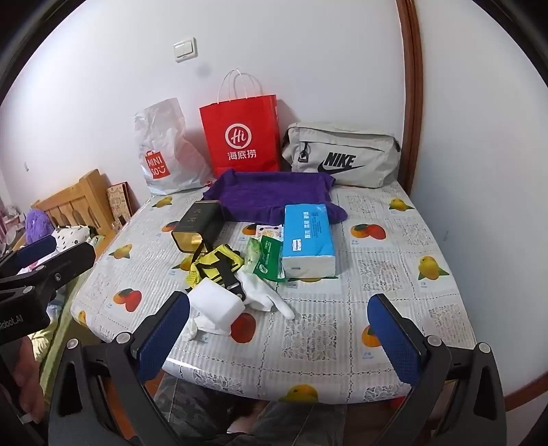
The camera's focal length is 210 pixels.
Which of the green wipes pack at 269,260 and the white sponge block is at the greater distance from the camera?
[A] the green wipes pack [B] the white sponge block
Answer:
A
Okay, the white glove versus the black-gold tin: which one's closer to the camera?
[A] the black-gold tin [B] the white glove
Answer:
B
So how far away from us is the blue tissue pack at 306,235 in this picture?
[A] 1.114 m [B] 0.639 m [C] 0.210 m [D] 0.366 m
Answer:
D
